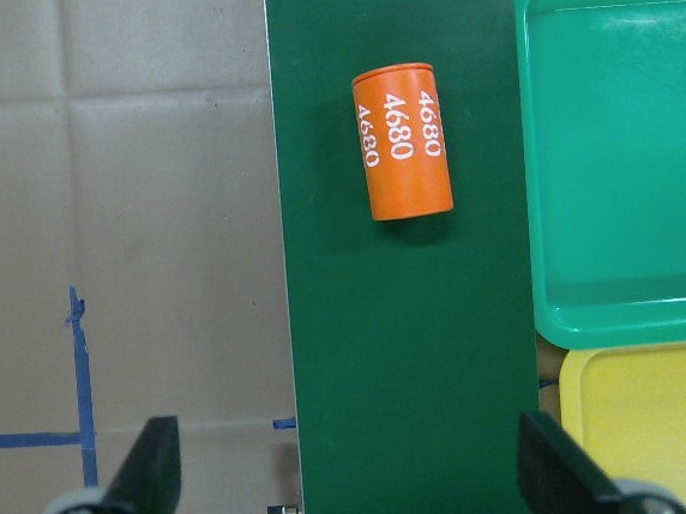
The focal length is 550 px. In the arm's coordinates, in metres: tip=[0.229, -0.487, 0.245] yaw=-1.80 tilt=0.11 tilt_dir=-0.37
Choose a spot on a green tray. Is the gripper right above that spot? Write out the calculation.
Green tray: at (602, 22)
Where the gripper would land: (321, 326)
Gap right in the picture ≈ 0.209 m
Gap up in the picture ≈ 0.206 m
Picture right, in the arm's axes = (cos(yaw), sin(yaw)) = (cos(-1.80), sin(-1.80)) = (-0.227, -0.974)
Picture up, in the arm's axes = (-sin(yaw), cos(yaw)) = (0.974, -0.227)
Move = gap right × picture right + gap up × picture up = 0.209 × (-0.227, -0.974) + 0.206 × (0.974, -0.227) = (0.153, -0.250) m
New position = tip + move = (0.229, -0.487) + (0.153, -0.250) = (0.382, -0.737) m
Distance to move = √(0.153² + (-0.250)²) = 0.293 m
Lined up (within 0.02 m)? 0.293 ≥ 0.02, so no
